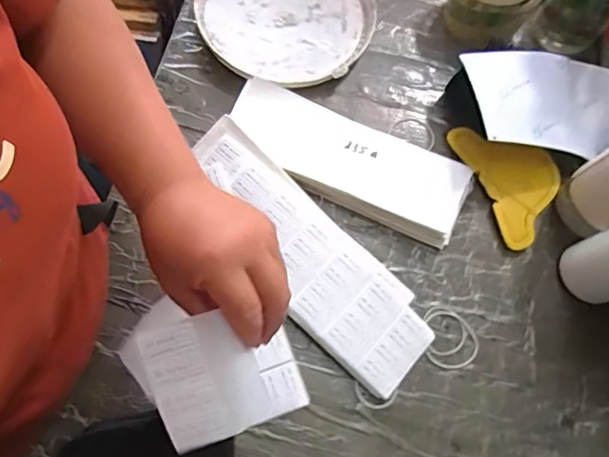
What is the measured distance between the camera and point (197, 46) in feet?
1.947

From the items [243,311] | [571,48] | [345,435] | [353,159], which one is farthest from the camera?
[571,48]

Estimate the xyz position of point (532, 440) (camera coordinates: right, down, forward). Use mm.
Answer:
(211, 198, 503)

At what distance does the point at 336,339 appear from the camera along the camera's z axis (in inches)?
19.40

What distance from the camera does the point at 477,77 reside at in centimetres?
56.2

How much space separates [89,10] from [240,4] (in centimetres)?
29.3

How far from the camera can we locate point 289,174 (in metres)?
0.540

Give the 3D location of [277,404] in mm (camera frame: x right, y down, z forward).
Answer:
(-26, 165, 476)

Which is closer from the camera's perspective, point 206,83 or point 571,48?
point 206,83

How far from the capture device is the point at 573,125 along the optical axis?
1.905 ft

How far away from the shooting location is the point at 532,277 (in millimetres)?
557

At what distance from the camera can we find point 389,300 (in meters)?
0.512

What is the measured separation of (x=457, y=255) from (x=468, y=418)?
0.160 meters

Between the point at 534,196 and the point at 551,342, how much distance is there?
154 millimetres

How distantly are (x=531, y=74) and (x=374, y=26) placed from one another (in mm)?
184

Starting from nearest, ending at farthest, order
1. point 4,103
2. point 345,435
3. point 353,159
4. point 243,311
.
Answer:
point 4,103 → point 243,311 → point 345,435 → point 353,159

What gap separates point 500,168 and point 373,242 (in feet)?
0.544

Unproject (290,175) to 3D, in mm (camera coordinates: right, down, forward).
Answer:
(-16, -57, 541)

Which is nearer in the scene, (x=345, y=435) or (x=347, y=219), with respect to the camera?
(x=345, y=435)

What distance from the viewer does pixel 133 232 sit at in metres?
0.511

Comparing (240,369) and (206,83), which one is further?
(206,83)

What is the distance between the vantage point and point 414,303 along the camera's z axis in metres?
0.529

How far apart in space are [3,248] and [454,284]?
43.5 centimetres
